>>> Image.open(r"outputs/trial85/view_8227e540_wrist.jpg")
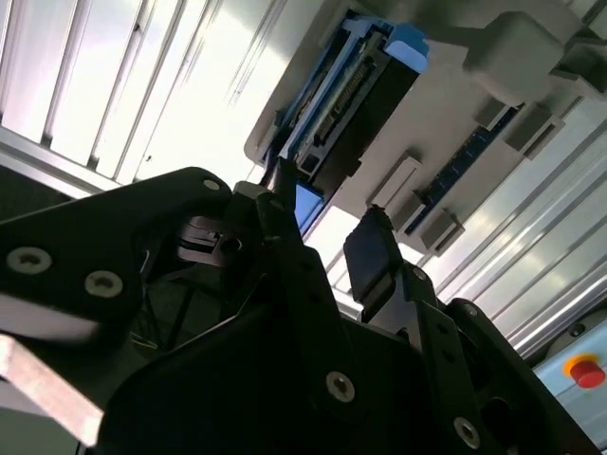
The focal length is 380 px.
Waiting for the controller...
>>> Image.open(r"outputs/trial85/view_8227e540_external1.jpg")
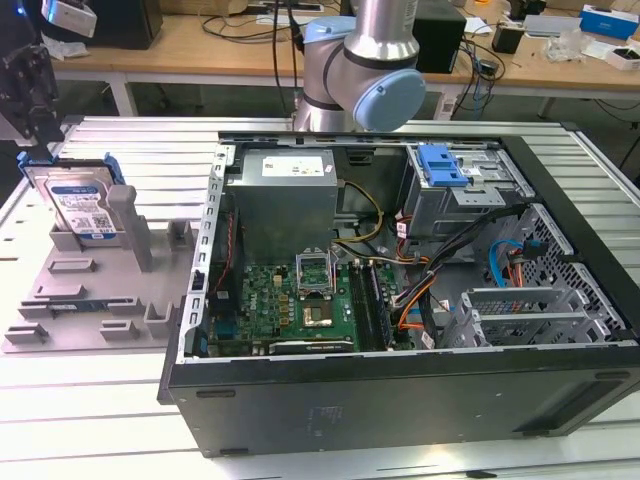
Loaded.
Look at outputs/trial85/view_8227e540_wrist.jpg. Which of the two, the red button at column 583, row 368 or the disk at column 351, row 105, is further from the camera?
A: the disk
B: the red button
B
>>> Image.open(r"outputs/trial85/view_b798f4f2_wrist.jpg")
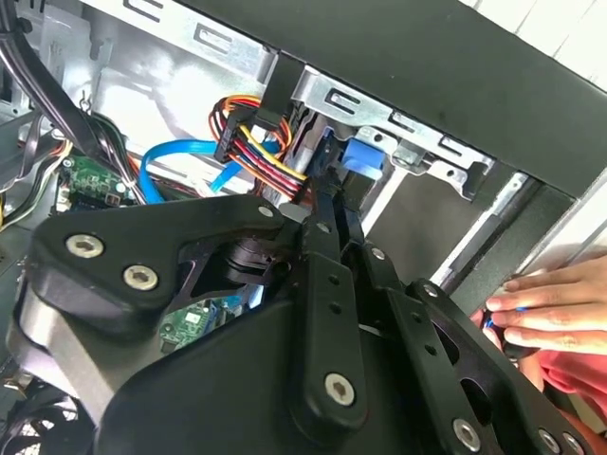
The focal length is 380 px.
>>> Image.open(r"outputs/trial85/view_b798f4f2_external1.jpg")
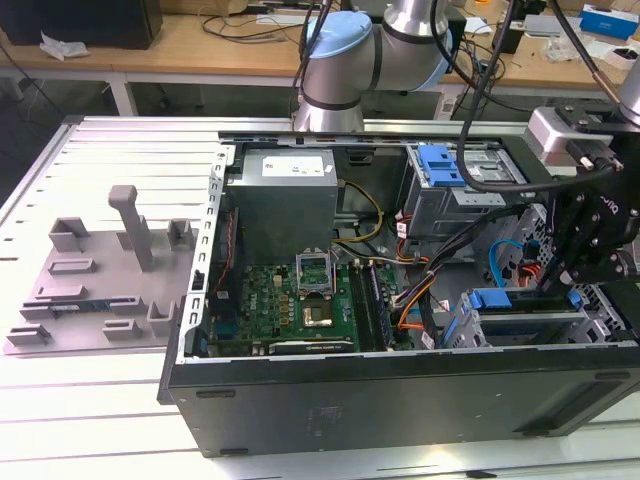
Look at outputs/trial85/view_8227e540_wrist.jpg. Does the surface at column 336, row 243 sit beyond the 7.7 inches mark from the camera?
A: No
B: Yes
B
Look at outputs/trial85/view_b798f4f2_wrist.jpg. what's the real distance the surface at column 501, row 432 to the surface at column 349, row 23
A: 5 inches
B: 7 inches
A
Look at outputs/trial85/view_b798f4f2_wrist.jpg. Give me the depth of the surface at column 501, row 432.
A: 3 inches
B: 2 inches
A
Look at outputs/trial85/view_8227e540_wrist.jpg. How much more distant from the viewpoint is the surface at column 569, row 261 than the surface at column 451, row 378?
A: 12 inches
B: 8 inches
A
